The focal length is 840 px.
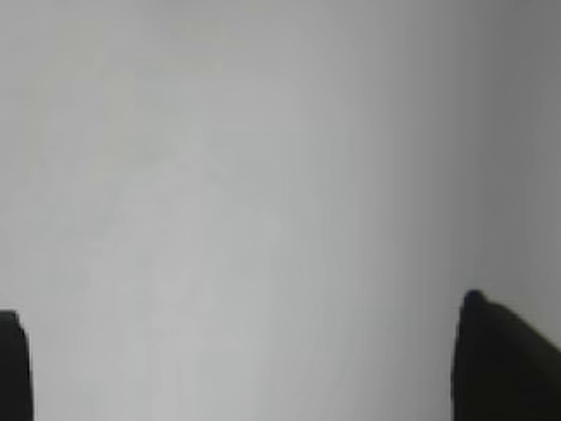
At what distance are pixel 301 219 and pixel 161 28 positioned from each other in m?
0.075

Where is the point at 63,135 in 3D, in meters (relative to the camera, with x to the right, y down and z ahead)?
(-0.069, -0.024, 0.264)

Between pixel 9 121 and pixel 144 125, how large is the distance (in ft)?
0.139

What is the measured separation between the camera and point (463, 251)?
0.277 m

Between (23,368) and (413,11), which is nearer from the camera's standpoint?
(23,368)

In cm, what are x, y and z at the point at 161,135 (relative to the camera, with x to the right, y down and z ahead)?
(-3.8, -2.4, 26.5)

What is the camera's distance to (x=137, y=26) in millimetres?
255

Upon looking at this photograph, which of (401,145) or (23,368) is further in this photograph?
(401,145)

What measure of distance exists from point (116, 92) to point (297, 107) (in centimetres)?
5.7

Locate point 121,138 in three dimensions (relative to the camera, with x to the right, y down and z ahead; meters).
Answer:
(-0.050, -0.023, 0.265)

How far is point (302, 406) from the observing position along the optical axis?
0.959ft

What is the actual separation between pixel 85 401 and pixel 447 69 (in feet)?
0.535

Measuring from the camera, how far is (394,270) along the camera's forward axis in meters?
0.279

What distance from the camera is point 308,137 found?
0.266 meters

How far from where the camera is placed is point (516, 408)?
99 mm

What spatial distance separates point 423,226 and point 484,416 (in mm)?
167

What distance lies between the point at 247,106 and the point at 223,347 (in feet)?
0.271

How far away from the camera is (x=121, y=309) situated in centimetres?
28.2

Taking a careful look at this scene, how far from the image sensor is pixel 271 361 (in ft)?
0.943

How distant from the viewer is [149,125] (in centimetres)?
26.4
